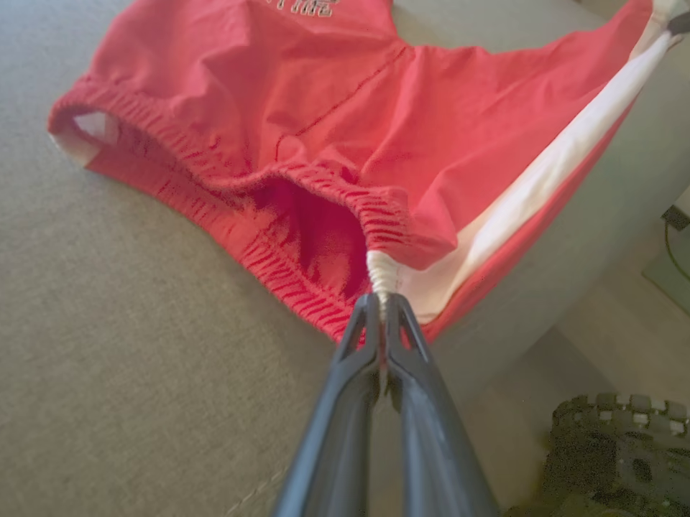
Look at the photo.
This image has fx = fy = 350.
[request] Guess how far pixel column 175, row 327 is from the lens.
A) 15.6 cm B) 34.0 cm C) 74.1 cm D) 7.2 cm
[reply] A) 15.6 cm
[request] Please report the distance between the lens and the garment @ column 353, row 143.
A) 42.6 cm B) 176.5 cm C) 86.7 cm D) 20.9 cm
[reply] D) 20.9 cm
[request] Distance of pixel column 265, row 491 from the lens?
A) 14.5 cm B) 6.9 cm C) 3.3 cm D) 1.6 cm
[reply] A) 14.5 cm
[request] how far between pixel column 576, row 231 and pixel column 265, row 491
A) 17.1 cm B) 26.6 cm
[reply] B) 26.6 cm
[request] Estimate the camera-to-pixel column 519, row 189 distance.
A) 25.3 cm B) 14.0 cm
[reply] B) 14.0 cm
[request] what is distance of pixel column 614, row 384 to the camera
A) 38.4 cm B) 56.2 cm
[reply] B) 56.2 cm
